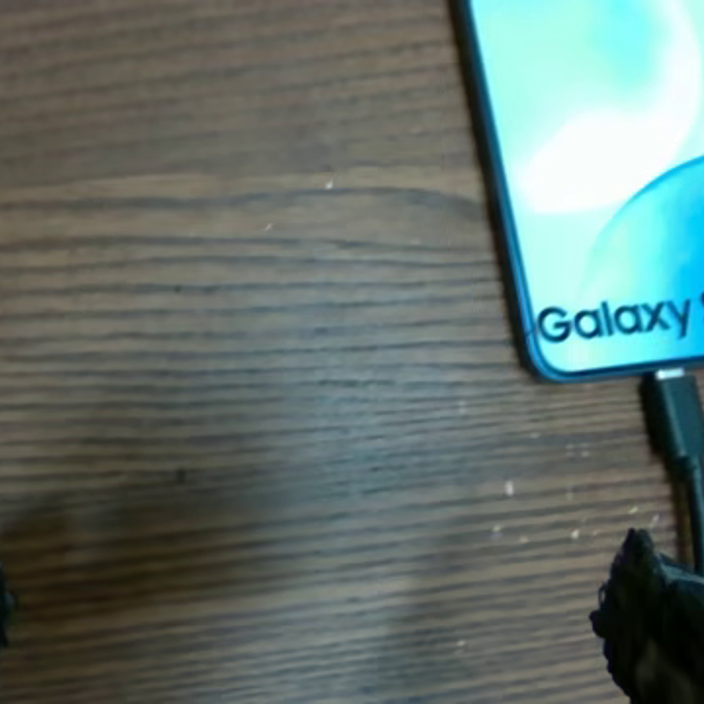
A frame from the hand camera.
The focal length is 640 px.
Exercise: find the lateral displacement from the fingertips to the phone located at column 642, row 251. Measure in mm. 84 millimeters to the right
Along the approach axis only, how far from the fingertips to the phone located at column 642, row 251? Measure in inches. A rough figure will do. 3 inches
